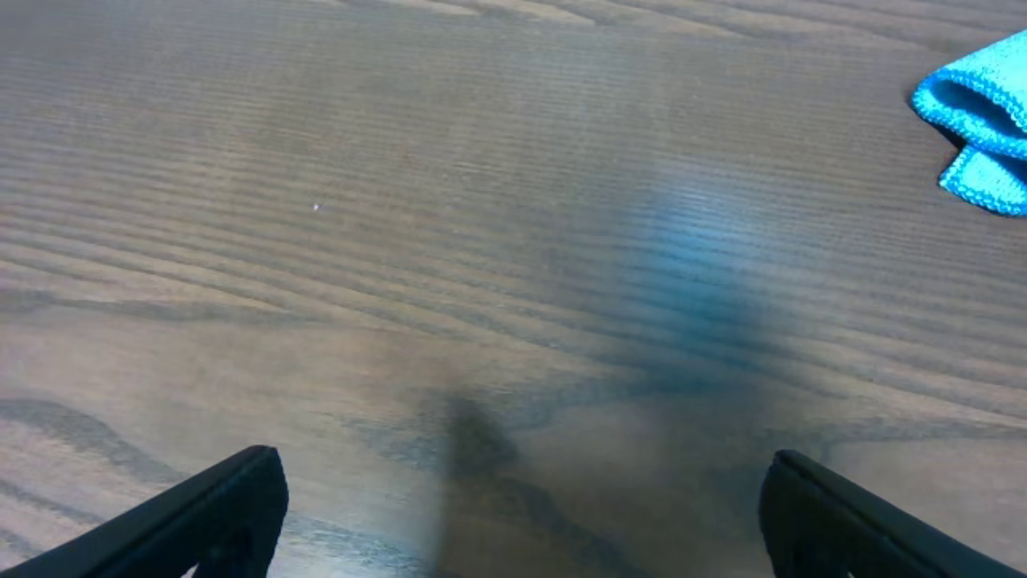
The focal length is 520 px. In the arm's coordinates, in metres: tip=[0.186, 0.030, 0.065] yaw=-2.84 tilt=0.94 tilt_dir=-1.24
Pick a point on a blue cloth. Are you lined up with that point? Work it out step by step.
Blue cloth: pixel (971, 97)
Where the gripper would land, going straight down: (524, 513)
Gap right in the image ~ 0.184 m
Gap up in the image ~ 0.154 m
Image right, in the arm's axes = (cos(yaw), sin(yaw)) = (cos(-2.84), sin(-2.84)) = (-0.955, -0.297)
Image up, in the arm's axes = (-sin(yaw), cos(yaw)) = (0.297, -0.955)
Move = gap right * image right + gap up * image up = 0.184 * (-0.955, -0.297) + 0.154 * (0.297, -0.955) = (-0.130, -0.202) m
New position = tip + move = (0.186, 0.030) + (-0.130, -0.202) = (0.056, -0.172) m
Length of the move = sqrt((-0.130)**2 + (-0.202)**2) = 0.240 m
Lined up (within 0.02 m)? 0.240 >= 0.02, so no
